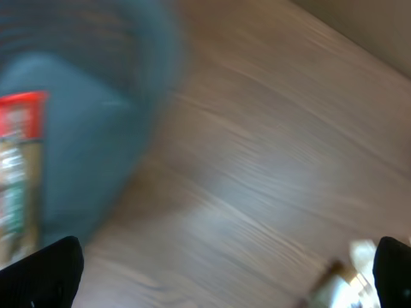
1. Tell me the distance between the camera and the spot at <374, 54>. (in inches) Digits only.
20.1
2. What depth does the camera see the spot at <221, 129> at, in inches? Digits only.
18.7
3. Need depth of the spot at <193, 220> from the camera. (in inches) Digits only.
17.9
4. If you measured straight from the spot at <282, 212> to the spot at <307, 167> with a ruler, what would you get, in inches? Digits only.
3.6
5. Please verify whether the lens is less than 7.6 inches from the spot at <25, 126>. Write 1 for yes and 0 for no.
0
